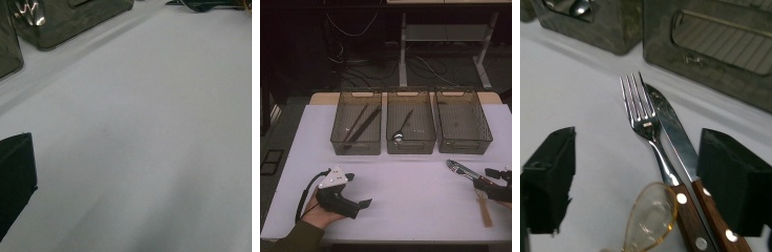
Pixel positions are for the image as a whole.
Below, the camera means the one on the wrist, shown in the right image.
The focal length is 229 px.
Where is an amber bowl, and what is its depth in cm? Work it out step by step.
Pixel: (651, 215)
Edges: (629, 215), (664, 239)
Apparent span = √((664 - 629)² + (239 - 215)²) = 42 px
Actual span ≈ 2.5 cm
Depth = focal length · actual span / apparent span = 229 · 2.5 / 42 = 13.6 cm
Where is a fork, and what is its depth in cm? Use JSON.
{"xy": [638, 107], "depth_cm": 20.2}
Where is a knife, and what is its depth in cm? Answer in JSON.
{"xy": [672, 130], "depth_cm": 18.0}
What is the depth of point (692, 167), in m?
0.16
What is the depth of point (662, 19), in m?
0.19
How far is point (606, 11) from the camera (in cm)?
21.8
